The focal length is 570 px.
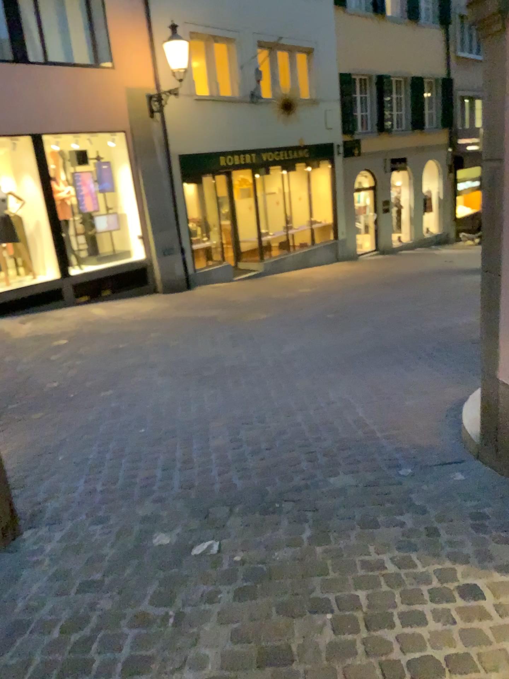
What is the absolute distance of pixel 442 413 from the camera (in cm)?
370

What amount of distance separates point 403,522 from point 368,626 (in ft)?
2.23

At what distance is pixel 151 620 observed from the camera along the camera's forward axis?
2000 mm

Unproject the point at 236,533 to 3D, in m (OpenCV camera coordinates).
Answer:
(-0.08, 0.89, 2.51)

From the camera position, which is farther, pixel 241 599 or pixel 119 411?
pixel 119 411

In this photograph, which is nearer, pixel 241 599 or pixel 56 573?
pixel 241 599

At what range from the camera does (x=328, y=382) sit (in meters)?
4.52

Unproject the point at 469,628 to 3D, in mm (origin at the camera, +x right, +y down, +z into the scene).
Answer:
(681, 935, 1791)

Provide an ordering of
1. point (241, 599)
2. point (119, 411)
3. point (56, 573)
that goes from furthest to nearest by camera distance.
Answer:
point (119, 411)
point (56, 573)
point (241, 599)

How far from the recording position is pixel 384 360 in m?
4.95

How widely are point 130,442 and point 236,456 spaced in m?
0.76

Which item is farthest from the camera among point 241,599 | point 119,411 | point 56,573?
point 119,411

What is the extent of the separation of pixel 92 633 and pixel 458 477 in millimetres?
1848

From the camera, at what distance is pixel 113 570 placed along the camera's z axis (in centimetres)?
234

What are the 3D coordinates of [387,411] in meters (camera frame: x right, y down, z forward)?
(0.91, 0.54, 3.86)

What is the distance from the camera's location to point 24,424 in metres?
4.16

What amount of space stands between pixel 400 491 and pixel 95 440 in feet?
6.62

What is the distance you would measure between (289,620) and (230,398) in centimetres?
246

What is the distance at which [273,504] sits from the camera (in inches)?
108

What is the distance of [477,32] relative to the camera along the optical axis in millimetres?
2426

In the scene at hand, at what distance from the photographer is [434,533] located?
2350 mm

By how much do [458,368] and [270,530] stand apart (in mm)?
2688
